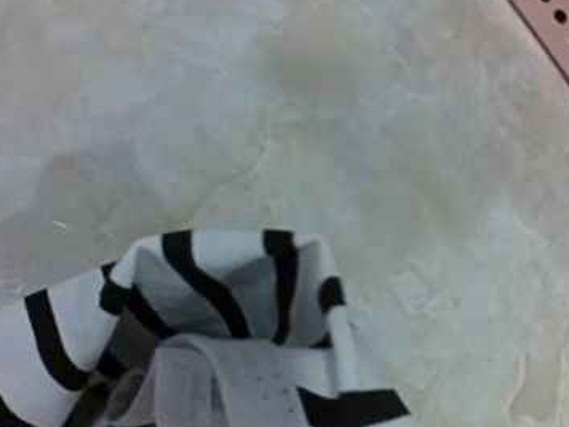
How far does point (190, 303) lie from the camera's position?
0.338 ft

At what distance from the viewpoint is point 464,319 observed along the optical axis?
0.21m

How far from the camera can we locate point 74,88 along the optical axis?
180mm

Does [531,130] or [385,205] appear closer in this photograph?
[385,205]

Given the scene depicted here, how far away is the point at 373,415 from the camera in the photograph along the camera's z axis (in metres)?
0.09

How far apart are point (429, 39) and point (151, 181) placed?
0.497 feet

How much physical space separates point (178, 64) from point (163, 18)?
22mm

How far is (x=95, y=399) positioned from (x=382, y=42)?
0.19 metres

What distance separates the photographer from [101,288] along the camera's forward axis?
0.10 metres

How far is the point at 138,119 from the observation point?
0.18 metres

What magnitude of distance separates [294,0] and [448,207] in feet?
0.36

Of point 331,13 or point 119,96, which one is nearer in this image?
point 119,96

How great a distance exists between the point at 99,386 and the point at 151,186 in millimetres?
72

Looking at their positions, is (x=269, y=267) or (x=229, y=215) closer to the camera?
(x=269, y=267)

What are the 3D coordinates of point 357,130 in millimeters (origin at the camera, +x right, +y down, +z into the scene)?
(29, -34, 216)

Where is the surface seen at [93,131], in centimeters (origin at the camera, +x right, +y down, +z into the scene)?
(-6.6, -2.8, 17.8)

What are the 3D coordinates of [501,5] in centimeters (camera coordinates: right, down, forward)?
(12.2, -12.0, 27.9)

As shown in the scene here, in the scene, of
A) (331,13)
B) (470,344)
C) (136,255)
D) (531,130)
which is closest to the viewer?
(136,255)

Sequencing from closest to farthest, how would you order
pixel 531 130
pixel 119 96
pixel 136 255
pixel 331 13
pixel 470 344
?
pixel 136 255 → pixel 119 96 → pixel 470 344 → pixel 331 13 → pixel 531 130

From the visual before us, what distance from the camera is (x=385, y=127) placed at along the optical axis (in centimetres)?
22.2

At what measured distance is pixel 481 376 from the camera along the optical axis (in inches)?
8.01

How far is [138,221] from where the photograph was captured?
0.17m
